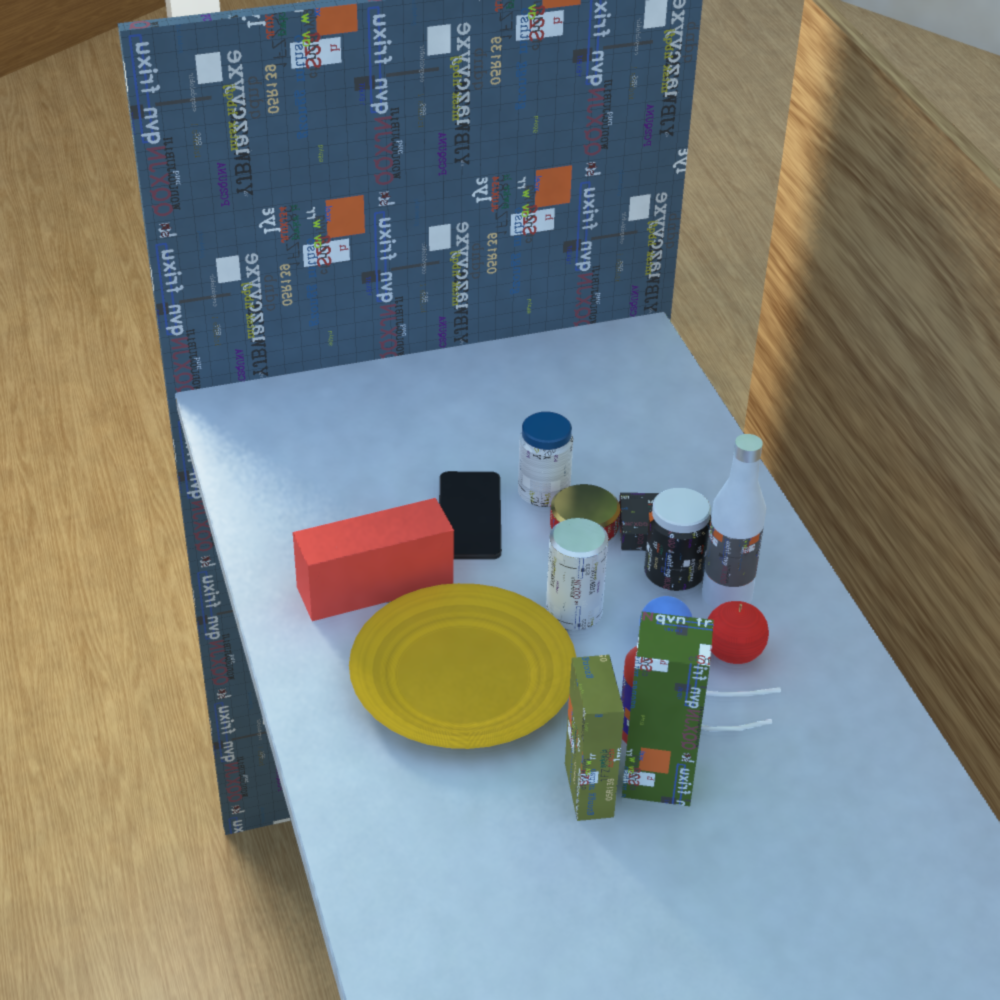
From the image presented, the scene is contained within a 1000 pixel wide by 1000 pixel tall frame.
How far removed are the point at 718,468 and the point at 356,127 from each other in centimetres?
62.8

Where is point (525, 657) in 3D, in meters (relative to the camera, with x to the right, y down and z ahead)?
(0.029, 0.178, 1.994)

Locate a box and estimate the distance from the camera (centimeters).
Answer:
(667, 707), 174.9 centimeters

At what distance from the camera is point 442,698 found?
1.945 m

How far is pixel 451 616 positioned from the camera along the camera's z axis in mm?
2036

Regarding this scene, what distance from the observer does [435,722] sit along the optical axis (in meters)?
1.915

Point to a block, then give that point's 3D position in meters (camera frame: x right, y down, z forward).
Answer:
[373, 558], at (-0.144, 0.067, 2.010)

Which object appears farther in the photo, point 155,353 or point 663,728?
point 155,353

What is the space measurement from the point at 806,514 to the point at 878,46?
10.018 ft

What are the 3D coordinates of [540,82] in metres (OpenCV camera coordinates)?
(0.051, -0.527, 2.224)

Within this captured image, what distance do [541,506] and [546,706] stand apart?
347 mm

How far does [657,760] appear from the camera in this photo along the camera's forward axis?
1802 mm

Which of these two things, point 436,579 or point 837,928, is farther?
point 436,579

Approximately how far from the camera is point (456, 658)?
1.991 metres

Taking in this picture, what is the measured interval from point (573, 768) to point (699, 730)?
0.473ft

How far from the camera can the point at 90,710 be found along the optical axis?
317.5cm

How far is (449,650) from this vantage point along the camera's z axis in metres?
2.001

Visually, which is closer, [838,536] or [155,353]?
[838,536]

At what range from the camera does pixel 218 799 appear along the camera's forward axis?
302.6cm
